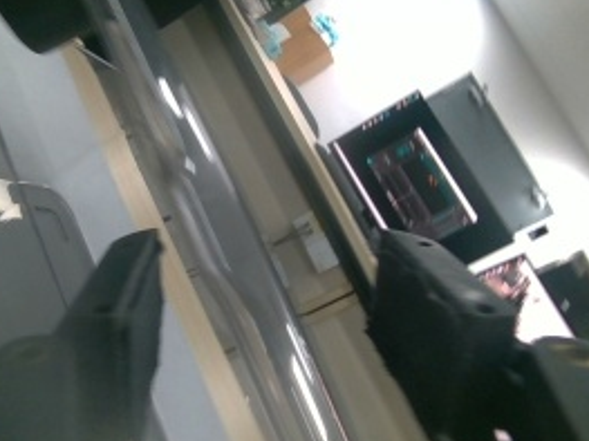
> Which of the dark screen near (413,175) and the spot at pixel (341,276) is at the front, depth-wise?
the spot at pixel (341,276)
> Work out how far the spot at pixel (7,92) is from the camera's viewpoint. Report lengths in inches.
8.3 inches
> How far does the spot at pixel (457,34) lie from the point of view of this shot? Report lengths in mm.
3898 millimeters
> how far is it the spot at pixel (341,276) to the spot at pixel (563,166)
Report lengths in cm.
303.2 centimeters
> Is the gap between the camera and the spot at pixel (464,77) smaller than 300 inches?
yes
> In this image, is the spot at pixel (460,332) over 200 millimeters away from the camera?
no
